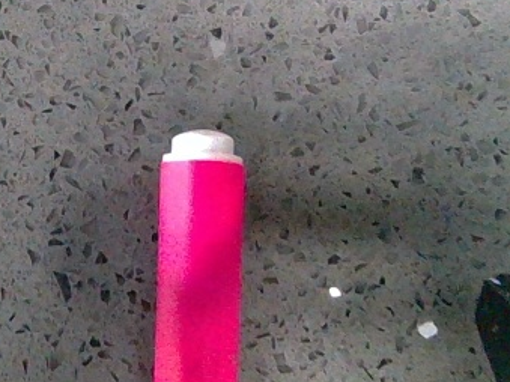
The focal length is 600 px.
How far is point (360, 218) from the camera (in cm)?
11.4
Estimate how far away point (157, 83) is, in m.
0.118
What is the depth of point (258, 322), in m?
0.112
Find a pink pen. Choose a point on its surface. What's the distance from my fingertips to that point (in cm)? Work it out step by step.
Where the fingertips would meet: at (217, 290), depth ≈ 10.0 cm
Pink pen: at (202, 172), depth ≈ 10.3 cm
Forward = object depth − fingertip depth = 10.3 − 10.0 = 0.3 cm
Right of the fingertips ≈ -0.2 cm
Down from the fingertips ≈ -2.0 cm
Distance = √(forward² + right² + down²) = √(0.3² + (-0.2)² + (-2.0)²) = 2.0 cm
